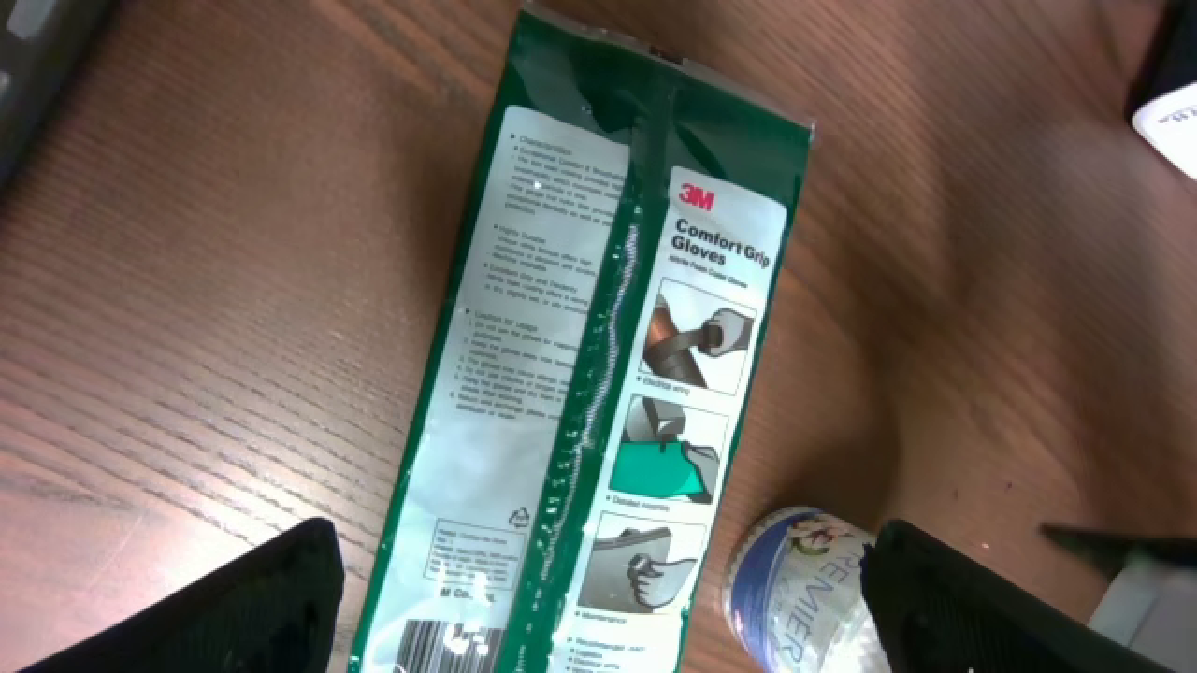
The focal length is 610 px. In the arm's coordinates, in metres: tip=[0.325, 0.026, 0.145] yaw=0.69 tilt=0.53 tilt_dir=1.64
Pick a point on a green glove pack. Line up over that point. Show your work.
Green glove pack: at (567, 466)
Where the gripper would land: (479, 414)
Gap right in the picture ≈ 0.034 m
Gap up in the picture ≈ -0.020 m
Picture right, in the arm's axes = (cos(yaw), sin(yaw)) = (cos(0.69), sin(0.69)) = (0.771, 0.637)
Picture up, in the arm's axes = (-sin(yaw), cos(yaw)) = (-0.637, 0.771)
Move = gap right × picture right + gap up × picture up = 0.034 × (0.771, 0.637) + (-0.020) × (-0.637, 0.771) = (0.039, 0.006) m
Target = tip + move = (0.325, 0.026) + (0.039, 0.006) = (0.364, 0.032) m
Distance to move = √(0.039² + 0.006²) = 0.039 m
Lined up already (within 0.02 m)? 0.039 ≥ 0.02, so no
